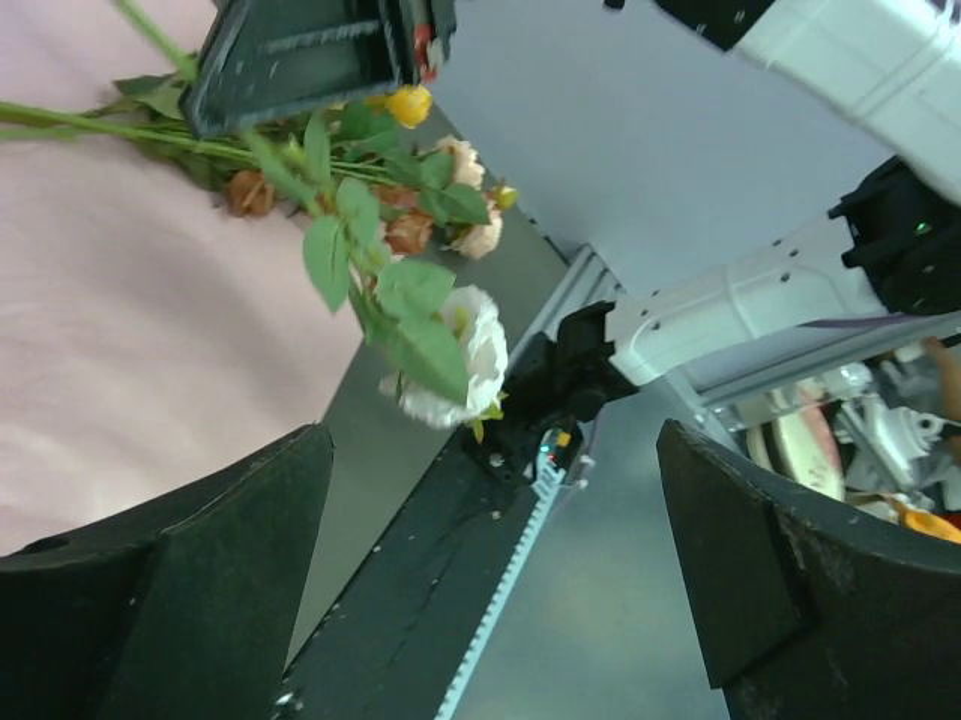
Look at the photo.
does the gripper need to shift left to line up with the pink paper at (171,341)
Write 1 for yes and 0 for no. 1
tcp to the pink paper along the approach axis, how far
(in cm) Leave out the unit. 19.5
